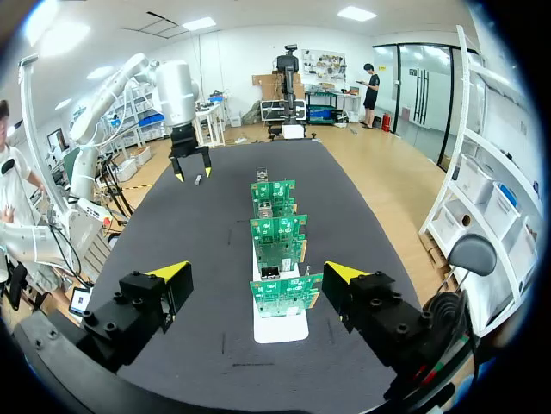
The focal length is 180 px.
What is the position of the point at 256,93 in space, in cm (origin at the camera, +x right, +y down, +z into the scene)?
(-15.5, -224.8, 332.2)

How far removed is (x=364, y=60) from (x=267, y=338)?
5.003 metres

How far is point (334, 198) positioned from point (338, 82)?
417.9cm

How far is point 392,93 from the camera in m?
2.876

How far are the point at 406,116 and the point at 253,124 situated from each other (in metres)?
3.488

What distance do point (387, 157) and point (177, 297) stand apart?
9.632 ft

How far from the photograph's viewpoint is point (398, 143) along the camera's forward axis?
8.816 feet

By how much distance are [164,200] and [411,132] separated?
14.643ft

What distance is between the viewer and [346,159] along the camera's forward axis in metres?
2.191

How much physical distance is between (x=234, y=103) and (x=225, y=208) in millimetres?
3662

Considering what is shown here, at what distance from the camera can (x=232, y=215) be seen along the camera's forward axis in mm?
434

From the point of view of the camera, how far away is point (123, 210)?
62.44 inches

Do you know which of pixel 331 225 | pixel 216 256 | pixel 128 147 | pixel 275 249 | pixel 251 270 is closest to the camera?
pixel 275 249

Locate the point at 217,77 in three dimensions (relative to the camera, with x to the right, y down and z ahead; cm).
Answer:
(-97.8, -258.3, 305.3)

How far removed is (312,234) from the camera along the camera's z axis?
1.196 ft

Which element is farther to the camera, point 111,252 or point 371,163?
point 371,163

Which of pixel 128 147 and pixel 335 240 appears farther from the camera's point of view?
pixel 128 147

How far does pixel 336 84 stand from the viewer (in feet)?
10.785

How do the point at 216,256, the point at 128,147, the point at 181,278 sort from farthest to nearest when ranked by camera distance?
the point at 128,147 → the point at 216,256 → the point at 181,278

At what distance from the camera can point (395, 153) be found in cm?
234.3

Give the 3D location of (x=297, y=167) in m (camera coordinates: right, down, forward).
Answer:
(0.109, -0.111, 0.589)

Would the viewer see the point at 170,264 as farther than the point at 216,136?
No

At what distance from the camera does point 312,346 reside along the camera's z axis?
0.189 metres
